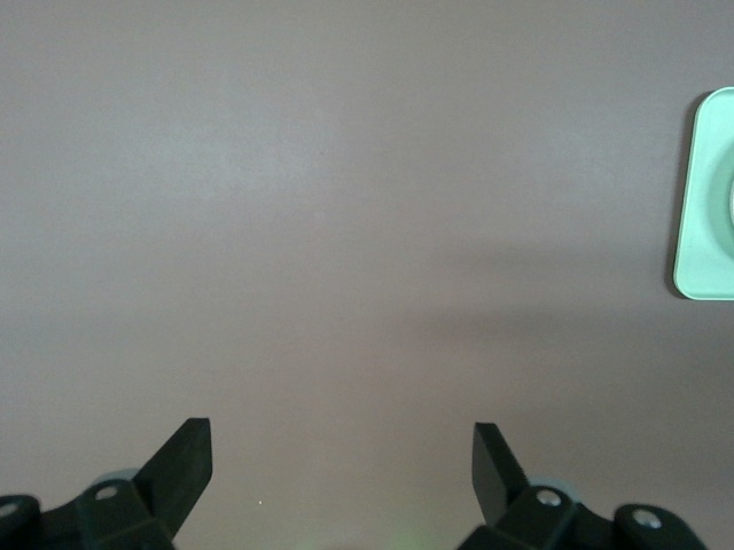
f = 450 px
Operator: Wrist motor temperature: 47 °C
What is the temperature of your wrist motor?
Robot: My wrist motor is at 47 °C.
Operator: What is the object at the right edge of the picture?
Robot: A pale green, tray-like object
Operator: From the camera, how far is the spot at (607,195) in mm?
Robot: ~574 millimetres
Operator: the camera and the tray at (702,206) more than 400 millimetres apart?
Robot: yes
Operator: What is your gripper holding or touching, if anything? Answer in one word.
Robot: Nothing
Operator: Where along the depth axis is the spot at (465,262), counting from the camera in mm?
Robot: ~592 millimetres
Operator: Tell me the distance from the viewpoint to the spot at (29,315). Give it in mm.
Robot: ~616 millimetres
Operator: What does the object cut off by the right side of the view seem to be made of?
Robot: It seems to be made of plastic.
